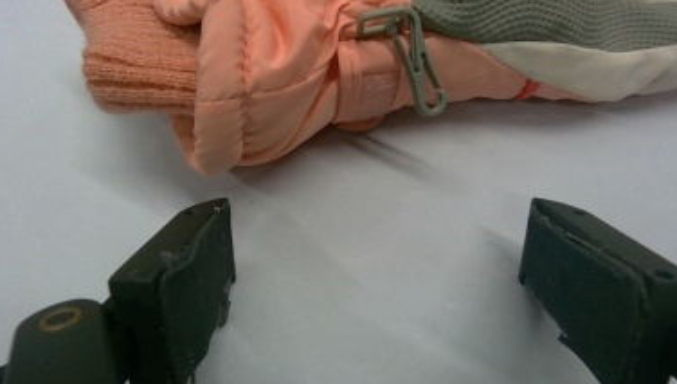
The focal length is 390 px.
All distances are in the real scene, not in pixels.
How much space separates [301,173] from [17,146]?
10.0 cm

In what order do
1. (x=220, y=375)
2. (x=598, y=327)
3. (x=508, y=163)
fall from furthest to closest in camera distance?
(x=508, y=163) → (x=220, y=375) → (x=598, y=327)

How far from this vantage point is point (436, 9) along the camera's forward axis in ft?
0.382

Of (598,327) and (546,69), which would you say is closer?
(598,327)

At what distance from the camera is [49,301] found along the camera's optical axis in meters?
0.114

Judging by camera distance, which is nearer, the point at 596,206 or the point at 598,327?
the point at 598,327

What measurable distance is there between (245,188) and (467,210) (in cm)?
7.8

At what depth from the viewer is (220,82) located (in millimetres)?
98

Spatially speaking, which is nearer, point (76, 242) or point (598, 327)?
point (598, 327)

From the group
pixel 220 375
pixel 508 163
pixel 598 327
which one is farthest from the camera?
pixel 508 163

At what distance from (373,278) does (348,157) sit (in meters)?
0.046

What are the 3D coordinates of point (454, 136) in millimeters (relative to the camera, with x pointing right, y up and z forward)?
(45, 22, 152)

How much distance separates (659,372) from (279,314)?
0.089m

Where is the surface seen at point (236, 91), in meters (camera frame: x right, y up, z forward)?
(-0.026, 0.025, 0.100)

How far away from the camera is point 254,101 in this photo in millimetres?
104

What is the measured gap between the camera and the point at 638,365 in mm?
63

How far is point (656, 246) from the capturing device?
133 millimetres

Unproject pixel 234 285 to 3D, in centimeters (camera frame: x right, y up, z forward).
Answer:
(-3.1, -2.8, 11.8)

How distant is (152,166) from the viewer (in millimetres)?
138

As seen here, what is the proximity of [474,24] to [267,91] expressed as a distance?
0.218 ft

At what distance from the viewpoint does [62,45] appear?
0.163 metres

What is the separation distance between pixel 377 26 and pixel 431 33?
1.8cm

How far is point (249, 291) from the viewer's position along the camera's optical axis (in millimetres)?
119
